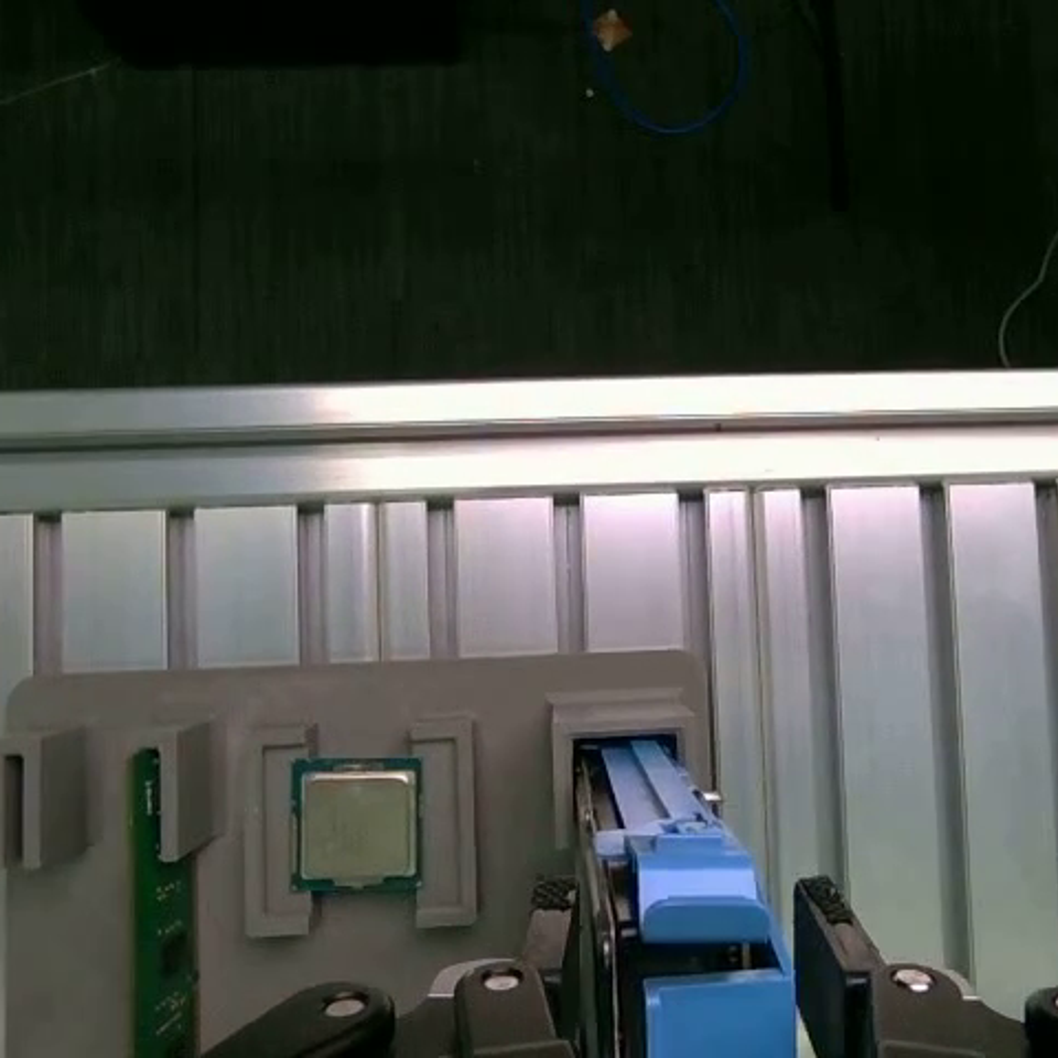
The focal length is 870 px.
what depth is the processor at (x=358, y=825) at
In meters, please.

0.246 meters

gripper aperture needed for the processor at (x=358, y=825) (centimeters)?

3.5 centimeters

